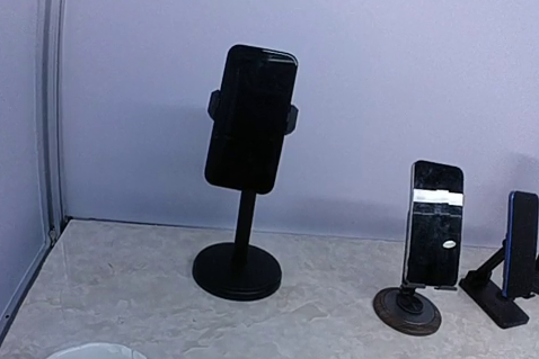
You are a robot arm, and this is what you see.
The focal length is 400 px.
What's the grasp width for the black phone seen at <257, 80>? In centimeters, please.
Approximately 7.2 cm
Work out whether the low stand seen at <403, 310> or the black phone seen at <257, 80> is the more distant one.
The low stand
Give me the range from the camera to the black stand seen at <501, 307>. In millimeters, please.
Approximately 489 mm
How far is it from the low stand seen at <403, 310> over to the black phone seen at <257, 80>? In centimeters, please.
Approximately 32.0 cm
